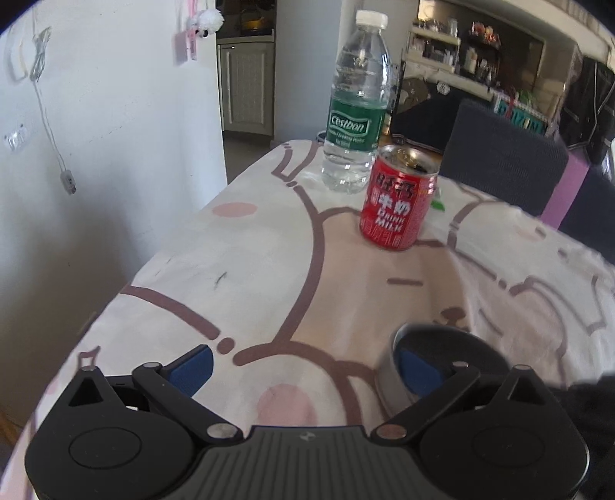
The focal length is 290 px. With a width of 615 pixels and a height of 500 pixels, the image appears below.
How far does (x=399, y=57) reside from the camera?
5.288 ft

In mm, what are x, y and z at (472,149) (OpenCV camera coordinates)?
(450, -356, 623)

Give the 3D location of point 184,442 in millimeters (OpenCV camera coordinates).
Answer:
(-27, 36, 53)

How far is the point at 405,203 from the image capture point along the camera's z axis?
242 mm

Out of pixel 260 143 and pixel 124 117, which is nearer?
pixel 124 117

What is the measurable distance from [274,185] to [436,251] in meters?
0.212

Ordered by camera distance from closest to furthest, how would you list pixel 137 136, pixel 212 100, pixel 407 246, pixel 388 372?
1. pixel 388 372
2. pixel 407 246
3. pixel 137 136
4. pixel 212 100

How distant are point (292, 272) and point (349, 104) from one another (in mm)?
190

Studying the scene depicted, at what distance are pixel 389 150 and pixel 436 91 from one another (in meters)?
1.738

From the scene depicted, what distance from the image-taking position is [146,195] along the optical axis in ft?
2.277

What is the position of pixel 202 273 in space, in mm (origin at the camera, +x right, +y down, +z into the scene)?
(-95, -7, 250)

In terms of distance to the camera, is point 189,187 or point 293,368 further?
point 189,187

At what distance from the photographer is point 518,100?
44.62 inches

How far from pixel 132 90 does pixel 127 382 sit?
73.5 centimetres

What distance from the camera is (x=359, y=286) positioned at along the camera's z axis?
0.252 meters

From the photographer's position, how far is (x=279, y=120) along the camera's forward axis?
1.878 metres

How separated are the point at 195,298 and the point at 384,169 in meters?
0.200

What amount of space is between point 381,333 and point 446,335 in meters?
0.056

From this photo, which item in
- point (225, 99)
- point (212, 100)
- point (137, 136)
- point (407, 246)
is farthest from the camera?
point (225, 99)

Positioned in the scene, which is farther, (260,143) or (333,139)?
(260,143)

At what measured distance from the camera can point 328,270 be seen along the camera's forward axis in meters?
0.262

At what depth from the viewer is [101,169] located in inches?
20.14

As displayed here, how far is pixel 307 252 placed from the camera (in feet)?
0.903
